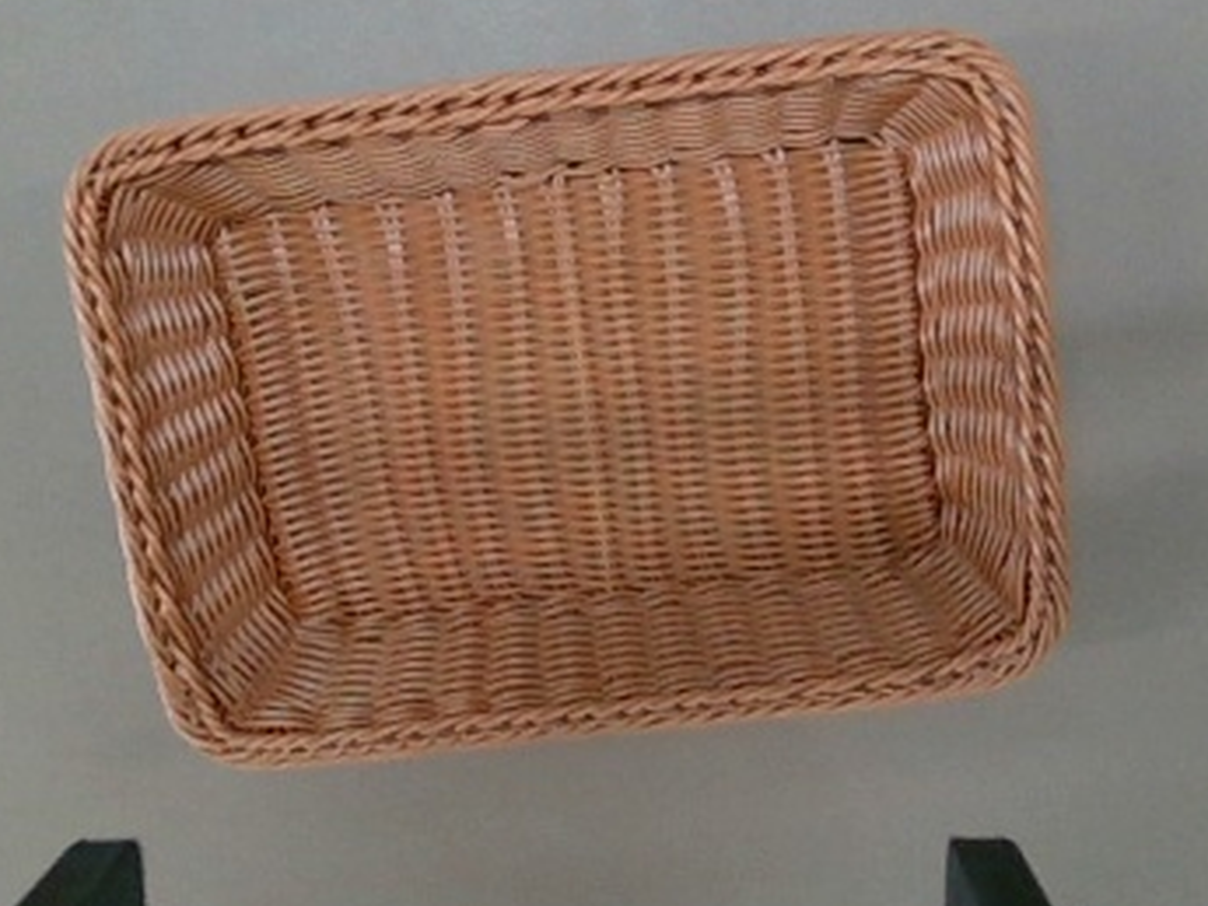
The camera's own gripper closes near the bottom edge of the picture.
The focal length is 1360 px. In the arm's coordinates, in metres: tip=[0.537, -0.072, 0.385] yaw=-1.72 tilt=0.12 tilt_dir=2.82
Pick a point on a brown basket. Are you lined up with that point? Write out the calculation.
Brown basket: at (596, 397)
Going straight down, the gripper lands at: (627, 319)
Gap right in the picture ~ -0.013 m
Gap up in the picture ~ -0.030 m
Picture right, in the arm's axes = (cos(yaw), sin(yaw)) = (cos(-1.72), sin(-1.72)) = (-0.149, -0.989)
Picture up, in the arm's axes = (-sin(yaw), cos(yaw)) = (0.989, -0.149)
Move = gap right * picture right + gap up * picture up = -0.013 * (-0.149, -0.989) + (-0.030) * (0.989, -0.149) = (-0.028, 0.017) m
New position = tip + move = (0.537, -0.072) + (-0.028, 0.017) = (0.509, -0.055) m
Length of the move = sqrt((-0.028)**2 + 0.017**2) = 0.033 m
Lined up (within 0.02 m)? 0.033 >= 0.02, so no
